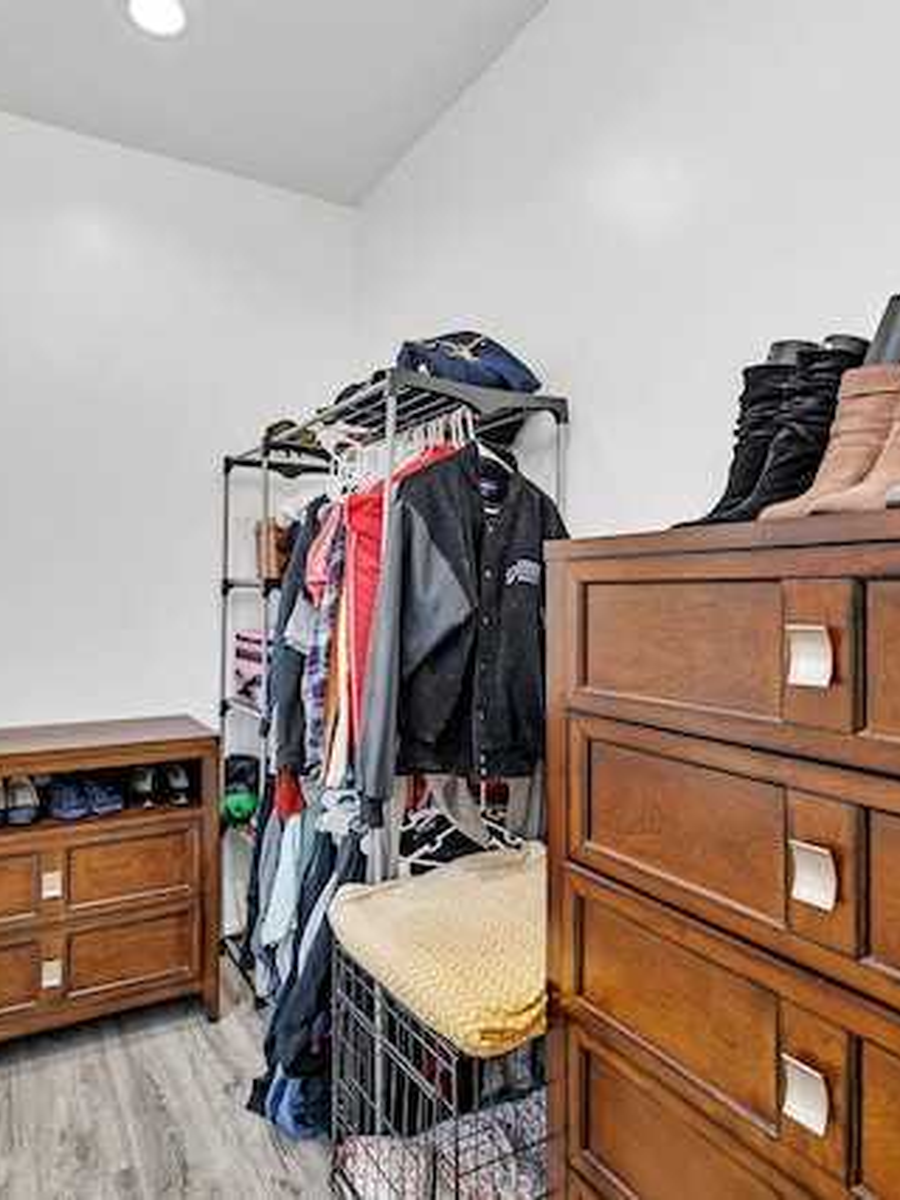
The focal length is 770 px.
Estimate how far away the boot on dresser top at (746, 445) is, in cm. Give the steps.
Edges: (776, 362), (705, 524)
Real span ≈ 24.3 cm
Span in the image = √((776 − 705)² + (524 − 362)²) = 177 px
Depth = focal length × real span ÷ span in the image = 770 × 24.3 ÷ 177 = 105.7 cm
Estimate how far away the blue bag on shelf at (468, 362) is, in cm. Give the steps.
Edges: (397, 353), (540, 383)
Real span ≈ 34.8 cm
Span in the image = √((540 − 397)² + (383 − 353)²) = 146 px
Depth = focal length × real span ÷ span in the image = 770 × 34.8 ÷ 146 = 183.5 cm
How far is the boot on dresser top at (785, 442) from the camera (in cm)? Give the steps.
Edges: (850, 335), (746, 520)
Real span ≈ 26.9 cm
Span in the image = √((850 − 746)² + (520 − 335)²) = 212 px
Depth = focal length × real span ÷ span in the image = 770 × 26.9 ÷ 212 = 97.7 cm
